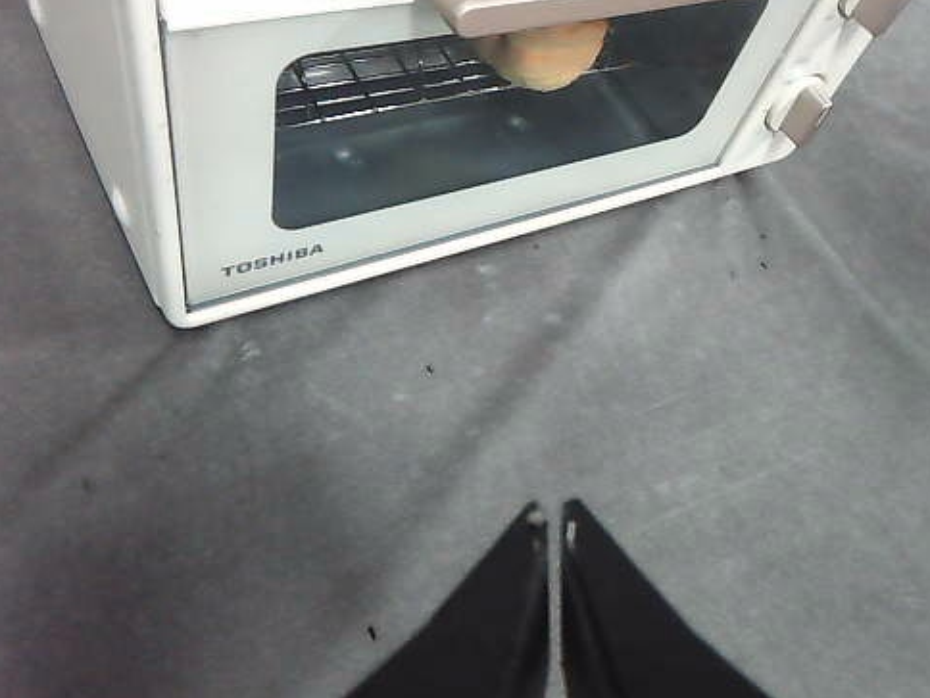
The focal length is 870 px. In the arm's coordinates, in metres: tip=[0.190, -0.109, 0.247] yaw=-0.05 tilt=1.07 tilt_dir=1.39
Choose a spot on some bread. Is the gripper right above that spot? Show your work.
Bread: at (554, 52)
Spot straight below the gripper: below the image
Offset right in the image ≈ 0.020 m
Offset up in the image ≈ 0.252 m
Image right, in the arm's axes = (cos(yaw), sin(yaw)) = (cos(-0.05), sin(-0.05)) = (0.999, -0.050)
Image up, in the arm's axes = (-sin(yaw), cos(yaw)) = (0.050, 0.999)
Move = offset right * image right + offset up * image up = 0.020 * (0.999, -0.050) + 0.252 * (0.050, 0.999) = (0.033, 0.251) m
Goal = tip + move = (0.190, -0.109) + (0.033, 0.251) = (0.223, 0.142) m
Distance to move = sqrt(0.033^2 + 0.251^2) = 0.253 m
Lined up (within 0.02 m)? 0.253 >= 0.02, so no
